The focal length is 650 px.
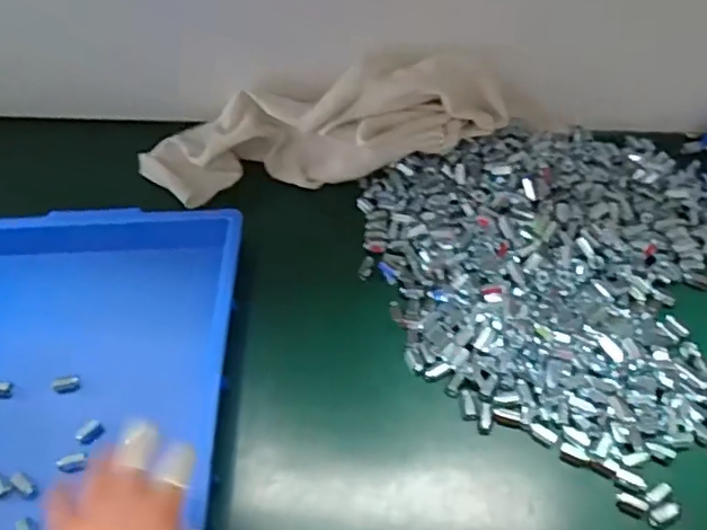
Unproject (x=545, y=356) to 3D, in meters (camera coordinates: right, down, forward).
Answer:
(0.164, 0.078, 0.548)

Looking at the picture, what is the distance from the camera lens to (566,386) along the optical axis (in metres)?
0.53

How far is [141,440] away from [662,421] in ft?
1.30

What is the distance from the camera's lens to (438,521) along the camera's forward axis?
49.2cm

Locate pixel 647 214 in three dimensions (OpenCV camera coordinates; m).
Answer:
(0.288, -0.049, 0.625)

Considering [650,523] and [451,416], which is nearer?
[650,523]

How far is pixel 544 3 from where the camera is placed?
0.98 m

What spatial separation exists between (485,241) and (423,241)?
0.06 m

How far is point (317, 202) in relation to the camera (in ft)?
2.27

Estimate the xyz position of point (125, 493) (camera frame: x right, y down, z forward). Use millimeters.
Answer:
(-130, 130, 371)

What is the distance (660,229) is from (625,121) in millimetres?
428

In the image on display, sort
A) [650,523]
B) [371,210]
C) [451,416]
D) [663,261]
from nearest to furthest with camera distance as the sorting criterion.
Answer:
[650,523] < [451,416] < [663,261] < [371,210]

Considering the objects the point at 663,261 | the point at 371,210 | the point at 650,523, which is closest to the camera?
the point at 650,523

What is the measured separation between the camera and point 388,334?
59.0cm

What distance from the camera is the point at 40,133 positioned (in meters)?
0.77

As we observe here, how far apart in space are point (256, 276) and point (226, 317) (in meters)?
0.07

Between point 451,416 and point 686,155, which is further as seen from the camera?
point 686,155

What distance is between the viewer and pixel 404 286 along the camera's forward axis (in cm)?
61.1

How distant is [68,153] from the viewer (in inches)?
30.39

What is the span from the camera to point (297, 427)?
54.6 centimetres

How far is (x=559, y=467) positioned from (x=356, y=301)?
0.755 feet

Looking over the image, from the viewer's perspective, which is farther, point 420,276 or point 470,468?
point 420,276

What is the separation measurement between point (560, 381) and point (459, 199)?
0.21 metres
